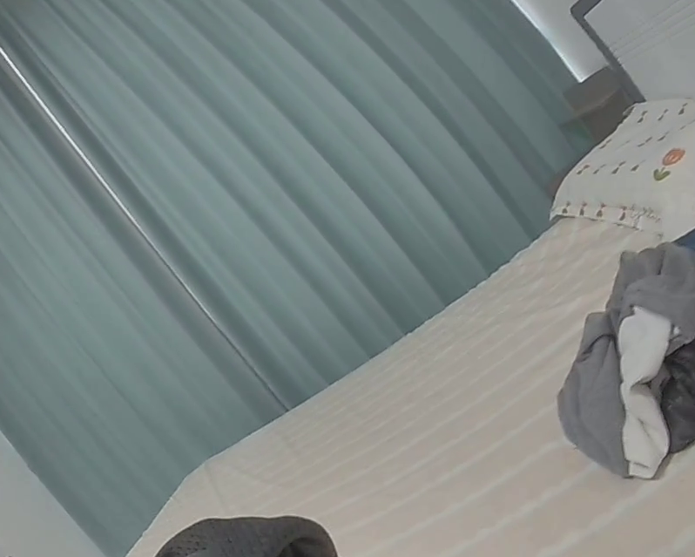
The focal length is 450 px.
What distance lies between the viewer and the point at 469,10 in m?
1.593

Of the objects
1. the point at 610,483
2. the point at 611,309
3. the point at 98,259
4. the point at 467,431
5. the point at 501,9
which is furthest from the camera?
the point at 98,259

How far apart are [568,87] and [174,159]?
1.556 m

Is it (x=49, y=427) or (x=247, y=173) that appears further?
(x=49, y=427)

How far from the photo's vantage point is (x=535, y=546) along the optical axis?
1.388ft

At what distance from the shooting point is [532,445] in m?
0.580

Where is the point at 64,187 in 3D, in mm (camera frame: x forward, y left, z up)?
(1804, 1280, 450)

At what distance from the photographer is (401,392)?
41.48 inches

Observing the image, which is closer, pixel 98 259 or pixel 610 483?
pixel 610 483

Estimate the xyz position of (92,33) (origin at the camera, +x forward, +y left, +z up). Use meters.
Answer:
(1.670, 1.059, 1.126)

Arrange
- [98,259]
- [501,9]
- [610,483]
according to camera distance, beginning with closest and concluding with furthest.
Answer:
1. [610,483]
2. [501,9]
3. [98,259]

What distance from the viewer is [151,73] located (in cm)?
169.1

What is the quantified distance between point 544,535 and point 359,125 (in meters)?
1.507

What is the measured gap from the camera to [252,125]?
1.706 meters

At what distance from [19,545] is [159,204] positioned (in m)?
2.042

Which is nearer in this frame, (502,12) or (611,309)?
(611,309)

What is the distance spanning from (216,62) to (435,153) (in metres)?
0.912

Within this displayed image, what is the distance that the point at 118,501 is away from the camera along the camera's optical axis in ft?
6.891

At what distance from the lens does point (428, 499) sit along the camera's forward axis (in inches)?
24.17

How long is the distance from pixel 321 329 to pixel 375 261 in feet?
1.131

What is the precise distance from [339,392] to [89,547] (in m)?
2.120

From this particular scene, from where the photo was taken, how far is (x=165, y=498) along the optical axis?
6.737ft

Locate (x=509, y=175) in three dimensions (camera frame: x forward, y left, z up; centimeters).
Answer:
(168.5, -60.3, 37.6)
